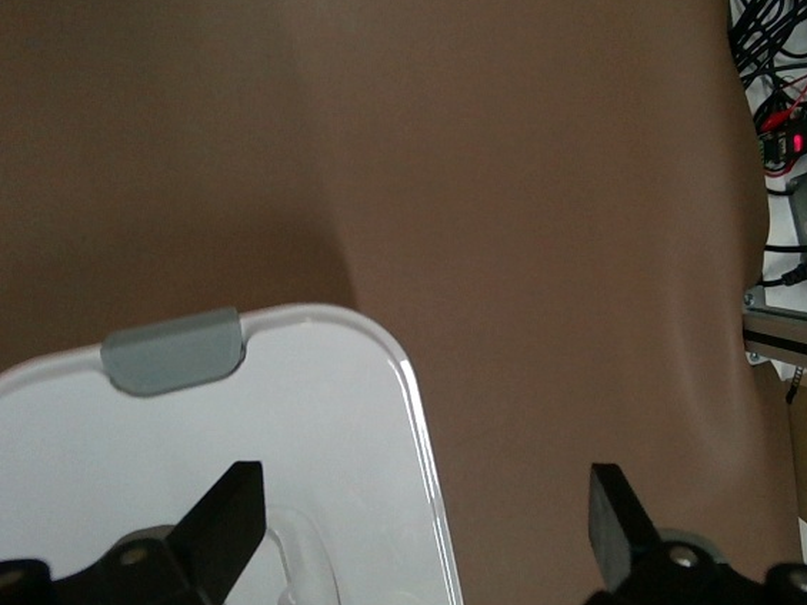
Question: Locate the grey clip and estimate the distance from the camera (millimetres). Answer "N/A" if you can't see it.
Answer: x=172, y=350, 275 millimetres

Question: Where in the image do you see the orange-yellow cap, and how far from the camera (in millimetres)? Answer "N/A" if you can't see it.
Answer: N/A

